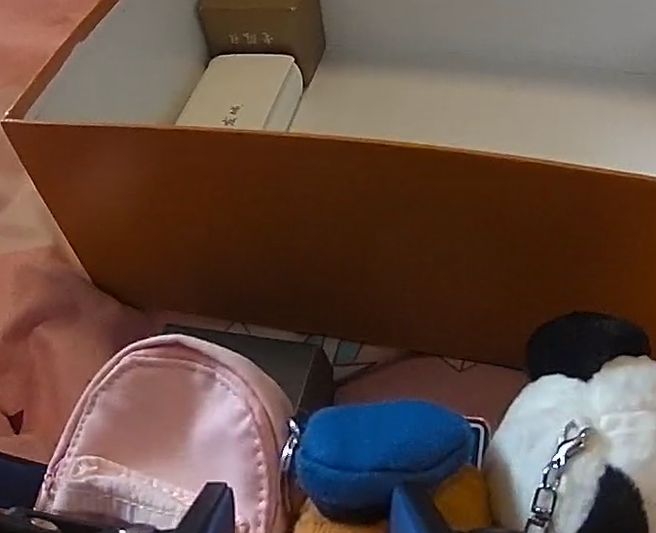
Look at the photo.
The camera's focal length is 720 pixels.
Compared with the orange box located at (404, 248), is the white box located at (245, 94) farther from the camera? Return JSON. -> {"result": true}
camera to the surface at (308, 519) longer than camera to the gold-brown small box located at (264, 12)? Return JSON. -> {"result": false}
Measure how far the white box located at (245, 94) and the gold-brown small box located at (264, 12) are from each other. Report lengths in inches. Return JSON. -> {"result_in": 2.0}
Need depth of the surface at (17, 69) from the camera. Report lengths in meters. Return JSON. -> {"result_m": 0.372}
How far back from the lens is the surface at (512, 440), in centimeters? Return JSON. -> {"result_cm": 17.9}
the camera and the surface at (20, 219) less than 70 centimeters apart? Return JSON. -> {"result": true}
